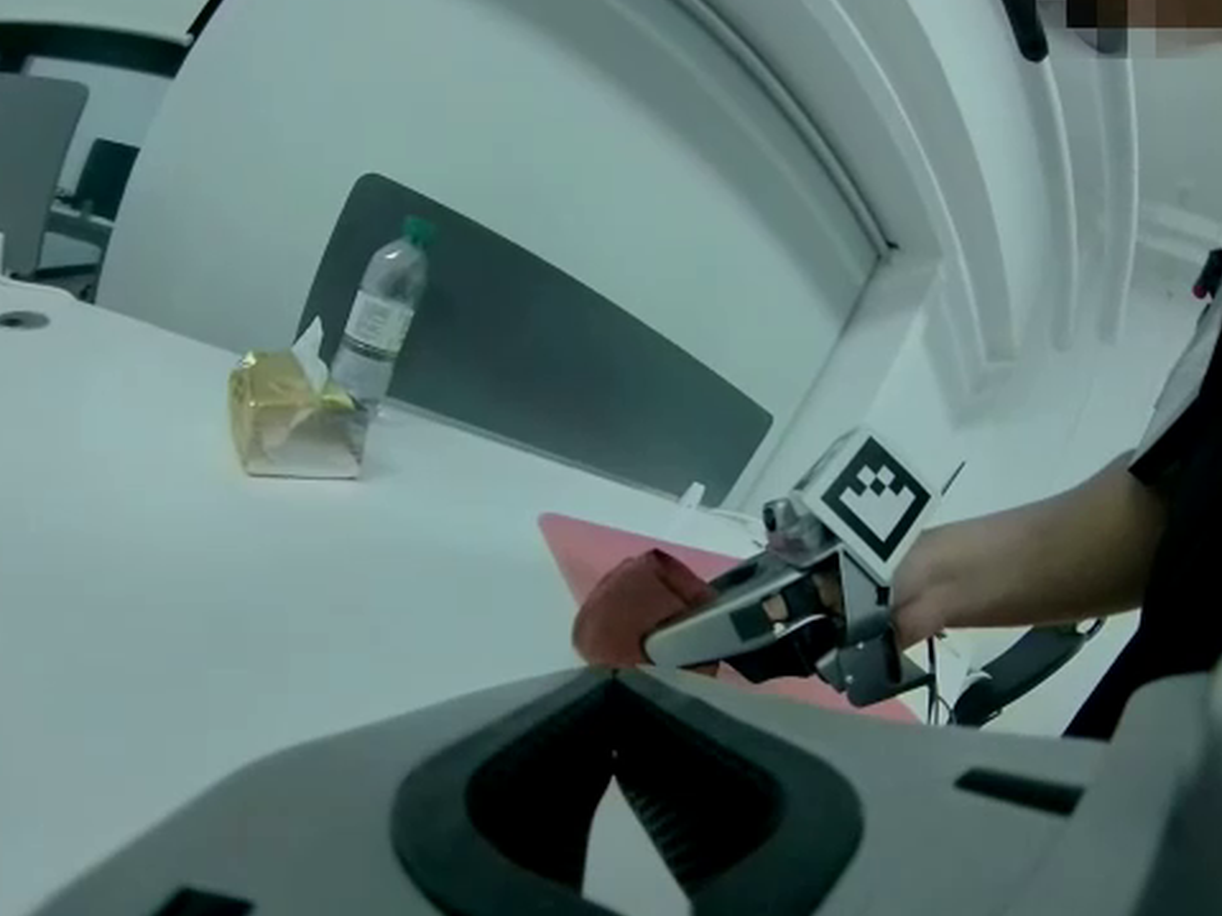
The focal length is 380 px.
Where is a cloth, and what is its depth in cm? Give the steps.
Pixel: (633, 595)
Edge pixels: (601, 577), (655, 631)
Apparent span = √((655 − 601)² + (631 − 577)²) = 76 px
Real span ≈ 4.6 cm
Distance from the camera = focal length × real span ÷ apparent span = 380 × 4.6 ÷ 76 = 23.0 cm
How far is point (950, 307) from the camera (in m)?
1.09
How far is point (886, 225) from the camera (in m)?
0.98
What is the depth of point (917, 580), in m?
0.19
